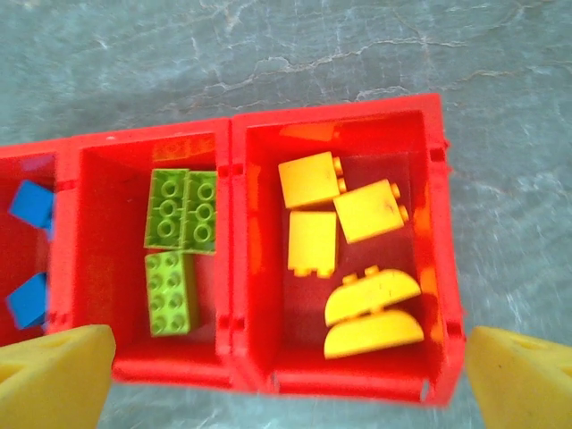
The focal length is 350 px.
Q1. If the orange lego at [310, 179] and the green lego at [172, 288] were both pushed rightward across the camera's view, which of the green lego at [172, 288] or the orange lego at [310, 179] would be in the lead?
1: the orange lego 2: the green lego
A1. 1

Q2. In a per-half count of items, which half's total, right or left, does the green lego at [172, 288] add to?
1: right 2: left
A2. 2

Q3. Is the x-value of the green brick at [199, 240] larger than that of the orange lego at [310, 179] in the image?
1: no 2: yes
A3. 1

Q4. If y counts upward from the bottom of the image, does min(y of the green lego at [172, 288], y of the orange lego at [310, 179]) equal the y of the green lego at [172, 288]?
1: yes 2: no
A4. 1

